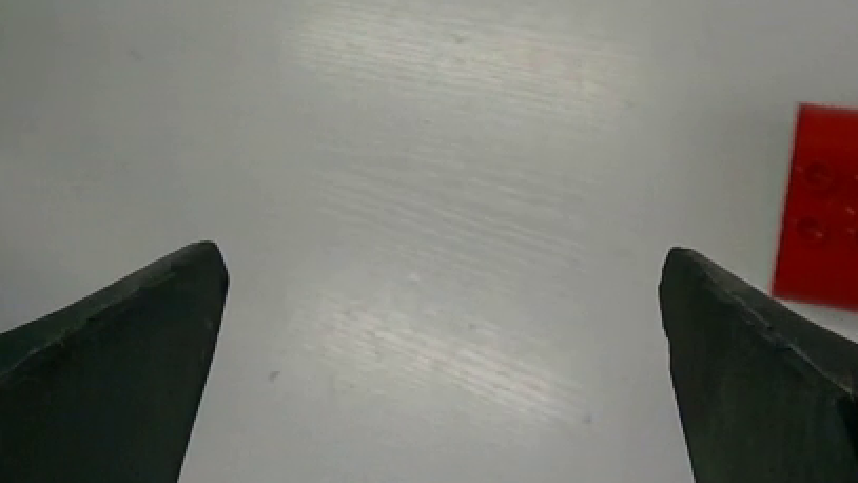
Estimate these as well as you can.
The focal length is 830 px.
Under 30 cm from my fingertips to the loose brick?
yes
